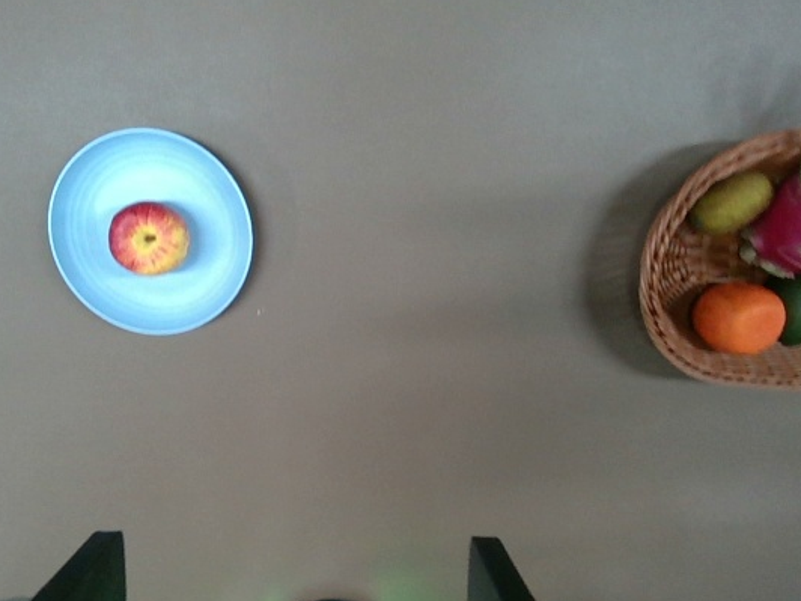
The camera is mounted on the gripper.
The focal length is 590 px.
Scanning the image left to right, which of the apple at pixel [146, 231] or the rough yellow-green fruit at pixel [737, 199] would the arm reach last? The rough yellow-green fruit
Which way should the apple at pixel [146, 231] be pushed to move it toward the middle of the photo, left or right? Right
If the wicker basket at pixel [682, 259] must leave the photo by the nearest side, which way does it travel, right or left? Right
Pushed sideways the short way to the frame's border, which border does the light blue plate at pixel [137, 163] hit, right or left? Left
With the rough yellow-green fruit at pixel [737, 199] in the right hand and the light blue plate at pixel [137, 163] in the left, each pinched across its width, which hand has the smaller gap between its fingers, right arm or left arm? Right arm
